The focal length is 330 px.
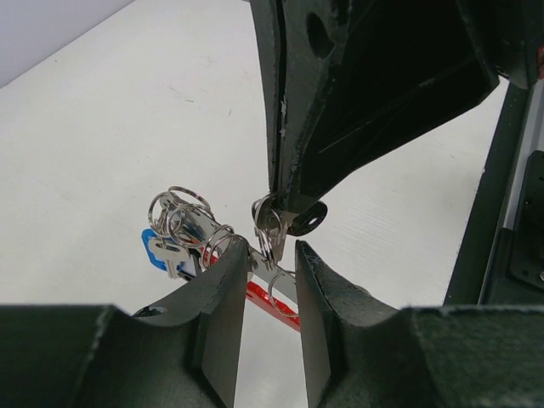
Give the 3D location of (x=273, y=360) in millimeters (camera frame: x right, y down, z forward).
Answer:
(-1, 141, 309)

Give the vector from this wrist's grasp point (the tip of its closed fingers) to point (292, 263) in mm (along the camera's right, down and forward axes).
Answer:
(22, 42, 211)

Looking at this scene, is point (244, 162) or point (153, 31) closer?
point (244, 162)

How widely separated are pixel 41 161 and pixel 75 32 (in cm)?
29.8

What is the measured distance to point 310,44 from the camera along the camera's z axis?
0.247 feet

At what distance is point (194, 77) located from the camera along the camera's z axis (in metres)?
0.53

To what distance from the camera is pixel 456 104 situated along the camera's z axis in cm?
10.3

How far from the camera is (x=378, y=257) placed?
0.36 m

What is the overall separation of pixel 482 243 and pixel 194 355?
409 millimetres

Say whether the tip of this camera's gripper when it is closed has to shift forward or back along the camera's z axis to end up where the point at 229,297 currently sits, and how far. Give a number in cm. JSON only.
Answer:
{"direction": "back", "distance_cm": 5.7}

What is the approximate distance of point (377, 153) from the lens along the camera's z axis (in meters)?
0.12

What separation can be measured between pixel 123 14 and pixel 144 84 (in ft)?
0.76

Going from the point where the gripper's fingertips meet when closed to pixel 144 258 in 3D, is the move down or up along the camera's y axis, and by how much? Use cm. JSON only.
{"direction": "down", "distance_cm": 3.7}

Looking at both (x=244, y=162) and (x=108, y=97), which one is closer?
(x=244, y=162)

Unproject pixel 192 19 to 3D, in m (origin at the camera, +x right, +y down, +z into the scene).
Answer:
(-0.154, -0.357, 0.624)

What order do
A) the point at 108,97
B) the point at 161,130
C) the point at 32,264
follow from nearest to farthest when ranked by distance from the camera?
the point at 32,264
the point at 161,130
the point at 108,97

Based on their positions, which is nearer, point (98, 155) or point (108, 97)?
point (98, 155)

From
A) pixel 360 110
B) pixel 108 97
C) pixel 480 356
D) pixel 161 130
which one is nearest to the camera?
pixel 480 356

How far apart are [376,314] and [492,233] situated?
39.0cm

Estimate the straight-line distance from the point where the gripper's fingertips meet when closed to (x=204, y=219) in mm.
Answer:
43

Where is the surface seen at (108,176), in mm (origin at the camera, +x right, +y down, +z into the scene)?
(-213, -42, 427)

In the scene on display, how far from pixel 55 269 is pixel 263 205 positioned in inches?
13.03

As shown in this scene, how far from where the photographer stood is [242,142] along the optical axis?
455 millimetres

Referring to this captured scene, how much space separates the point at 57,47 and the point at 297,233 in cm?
64.4

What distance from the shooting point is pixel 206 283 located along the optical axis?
0.10m

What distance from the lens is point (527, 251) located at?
1.177ft

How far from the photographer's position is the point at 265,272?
17.1 cm
